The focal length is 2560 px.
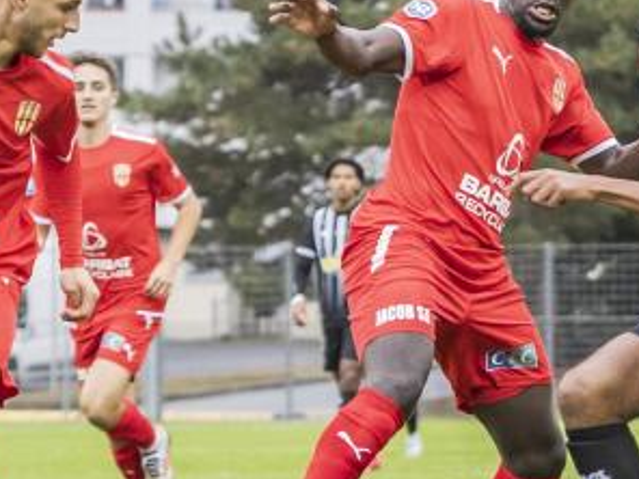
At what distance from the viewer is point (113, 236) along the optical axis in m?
14.2

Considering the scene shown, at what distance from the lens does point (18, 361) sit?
38.0 m

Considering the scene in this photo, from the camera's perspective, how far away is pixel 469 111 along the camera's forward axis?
8905mm

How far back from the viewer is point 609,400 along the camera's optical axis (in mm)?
8449

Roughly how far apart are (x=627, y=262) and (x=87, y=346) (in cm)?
2489

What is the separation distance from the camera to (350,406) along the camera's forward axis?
818 cm

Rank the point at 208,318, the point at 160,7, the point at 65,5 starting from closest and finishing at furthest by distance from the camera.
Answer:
the point at 65,5
the point at 208,318
the point at 160,7

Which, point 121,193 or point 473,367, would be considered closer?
point 473,367

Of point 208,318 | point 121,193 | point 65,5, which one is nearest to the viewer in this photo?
point 65,5

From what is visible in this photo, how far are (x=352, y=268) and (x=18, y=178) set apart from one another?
3.90ft

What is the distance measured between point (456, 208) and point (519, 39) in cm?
73

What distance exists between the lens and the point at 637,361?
27.8 feet

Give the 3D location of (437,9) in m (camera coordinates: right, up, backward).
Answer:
(0.41, 0.81, -8.95)

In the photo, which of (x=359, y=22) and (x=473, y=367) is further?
(x=359, y=22)

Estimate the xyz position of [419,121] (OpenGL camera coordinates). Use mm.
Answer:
(349, 410, -8909)

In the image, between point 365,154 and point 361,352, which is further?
point 365,154

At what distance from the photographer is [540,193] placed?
24.6 feet

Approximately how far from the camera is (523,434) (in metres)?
8.82

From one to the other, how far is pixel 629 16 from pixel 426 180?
3336cm

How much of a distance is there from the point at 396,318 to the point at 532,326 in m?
0.70

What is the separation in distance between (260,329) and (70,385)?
3026mm

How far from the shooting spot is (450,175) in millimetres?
8817

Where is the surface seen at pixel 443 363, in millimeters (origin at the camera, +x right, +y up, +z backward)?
(431, -432, -8892)
